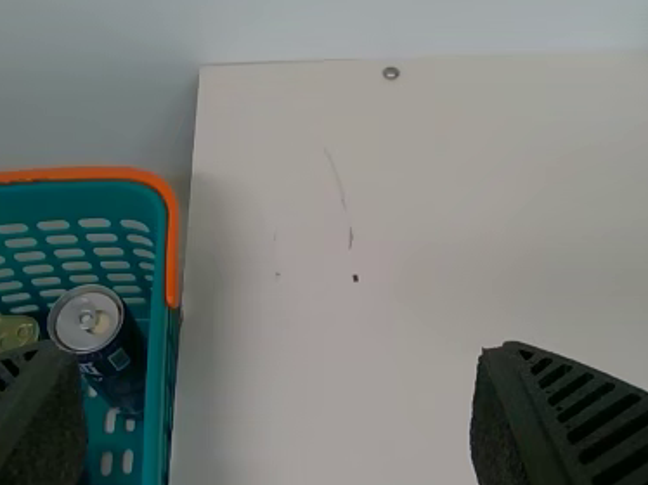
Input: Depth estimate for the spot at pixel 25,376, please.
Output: 10.4cm
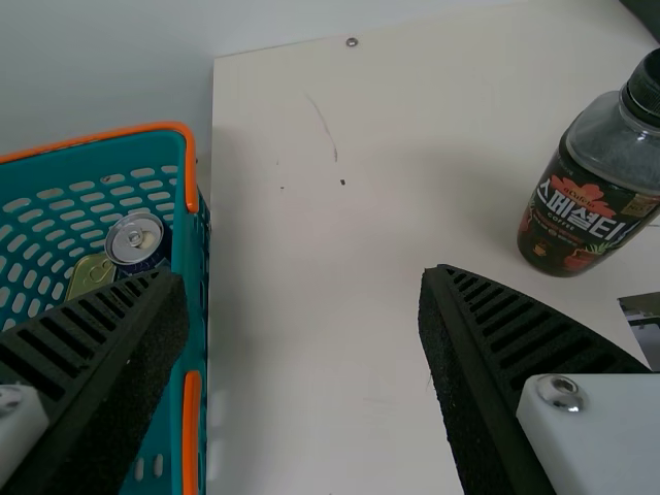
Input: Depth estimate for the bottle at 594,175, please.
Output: 21.9cm
